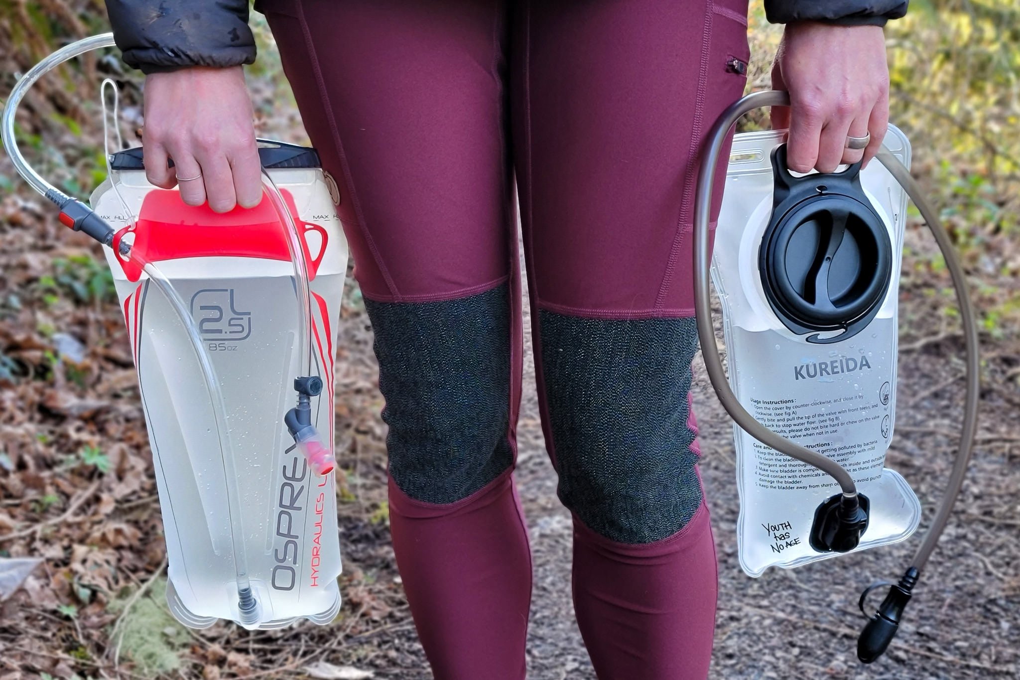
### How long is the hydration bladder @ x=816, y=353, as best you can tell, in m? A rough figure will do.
0.44 meters

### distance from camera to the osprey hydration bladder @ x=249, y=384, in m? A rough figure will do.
1.06 meters

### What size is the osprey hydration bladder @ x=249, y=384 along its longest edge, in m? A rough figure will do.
0.37 meters

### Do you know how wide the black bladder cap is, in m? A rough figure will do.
0.10 meters

